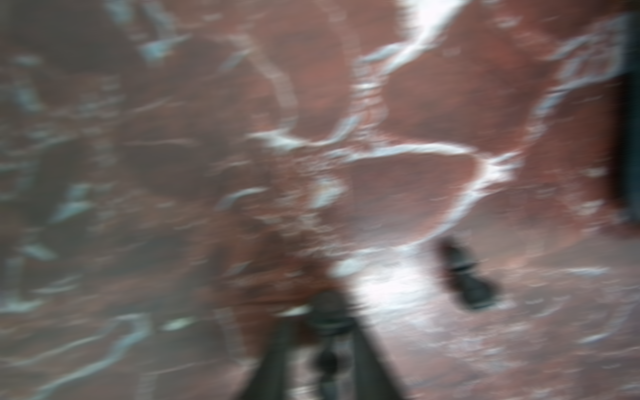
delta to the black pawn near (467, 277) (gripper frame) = 6cm right, 2cm up, 1cm forward.
